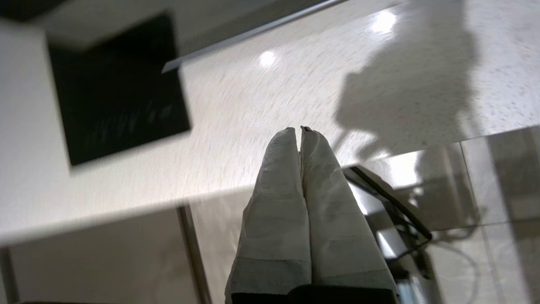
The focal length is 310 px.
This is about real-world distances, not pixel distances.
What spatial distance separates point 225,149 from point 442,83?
26.6 cm

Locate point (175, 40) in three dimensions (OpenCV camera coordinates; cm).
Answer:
(-11.5, -13.7, 37.5)

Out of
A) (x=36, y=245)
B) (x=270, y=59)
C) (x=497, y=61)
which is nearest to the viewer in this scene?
(x=497, y=61)

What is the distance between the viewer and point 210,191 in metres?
0.434

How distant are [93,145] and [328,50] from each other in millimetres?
438

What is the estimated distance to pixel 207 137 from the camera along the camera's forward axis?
0.429m

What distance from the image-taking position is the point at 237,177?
413 mm

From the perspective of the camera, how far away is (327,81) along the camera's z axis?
1.151 feet

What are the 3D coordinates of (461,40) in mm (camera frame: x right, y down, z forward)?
(183, -106, 292)

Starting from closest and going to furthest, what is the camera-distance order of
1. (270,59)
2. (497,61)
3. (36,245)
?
(497,61)
(270,59)
(36,245)

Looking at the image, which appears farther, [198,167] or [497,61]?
[198,167]

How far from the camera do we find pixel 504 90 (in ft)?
0.917

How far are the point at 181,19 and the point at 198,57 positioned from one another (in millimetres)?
92

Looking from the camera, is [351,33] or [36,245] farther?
[36,245]

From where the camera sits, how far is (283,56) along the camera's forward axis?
0.372m

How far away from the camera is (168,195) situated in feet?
1.543

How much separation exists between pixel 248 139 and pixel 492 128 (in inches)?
10.35

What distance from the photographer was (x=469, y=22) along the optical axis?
0.288 metres

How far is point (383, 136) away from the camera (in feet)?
1.077

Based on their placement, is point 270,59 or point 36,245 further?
point 36,245

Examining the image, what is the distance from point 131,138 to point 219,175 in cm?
17.5

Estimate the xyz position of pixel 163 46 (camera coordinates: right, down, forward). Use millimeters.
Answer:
(-134, -132, 385)

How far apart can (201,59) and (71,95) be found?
0.297 meters
